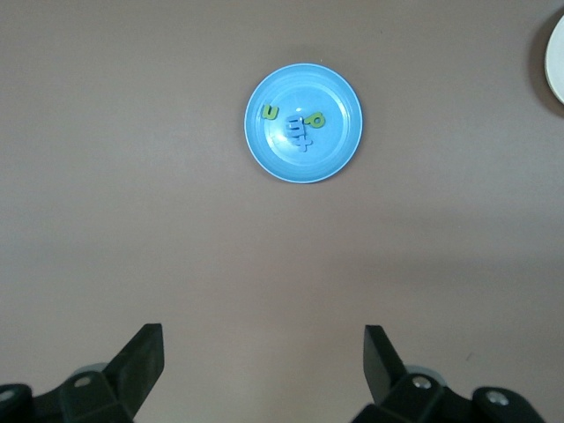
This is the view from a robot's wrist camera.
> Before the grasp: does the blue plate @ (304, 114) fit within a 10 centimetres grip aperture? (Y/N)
N
